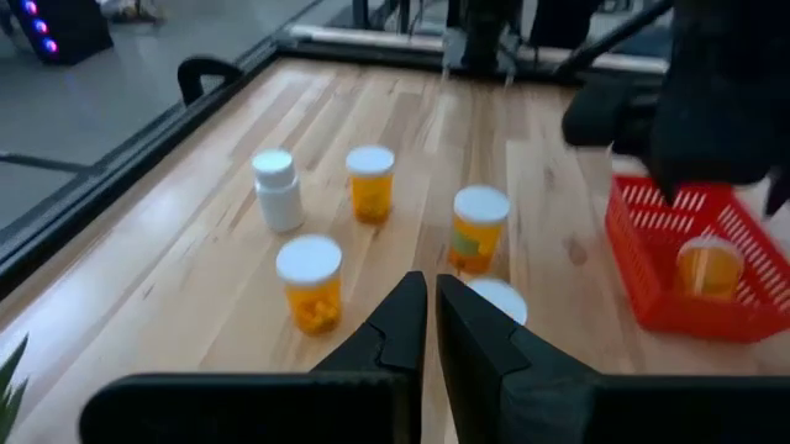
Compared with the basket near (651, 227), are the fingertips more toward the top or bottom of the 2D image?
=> bottom
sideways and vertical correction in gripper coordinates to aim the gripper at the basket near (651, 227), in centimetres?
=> right by 24.1 centimetres and down by 8.2 centimetres
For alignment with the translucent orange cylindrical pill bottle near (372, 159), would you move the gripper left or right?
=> left
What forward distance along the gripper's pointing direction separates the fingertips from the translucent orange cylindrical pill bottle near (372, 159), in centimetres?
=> about 27.4 centimetres
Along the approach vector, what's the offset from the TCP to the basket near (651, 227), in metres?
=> about 0.275 metres
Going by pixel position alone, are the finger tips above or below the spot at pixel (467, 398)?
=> above
